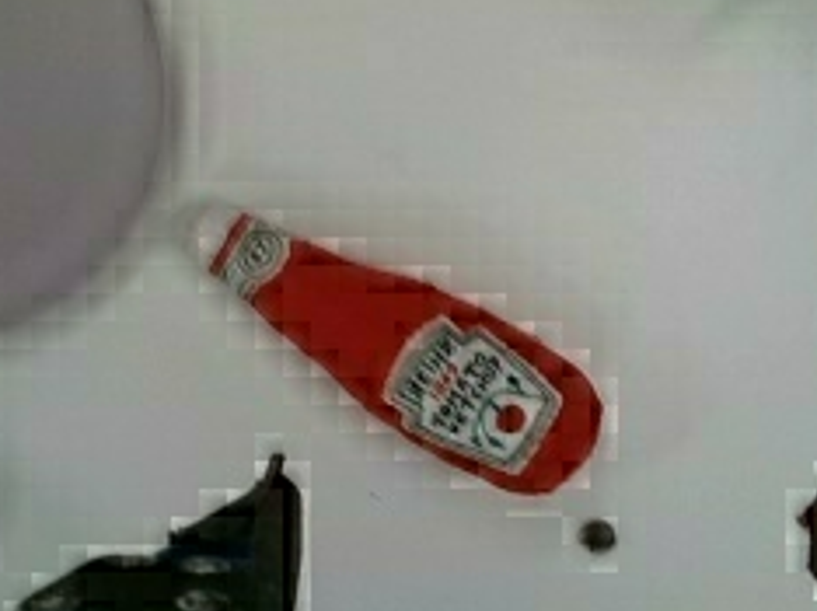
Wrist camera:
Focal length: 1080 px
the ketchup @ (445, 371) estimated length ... 210 millimetres.
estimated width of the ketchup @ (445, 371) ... 61 millimetres.
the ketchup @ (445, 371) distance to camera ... 483 millimetres.
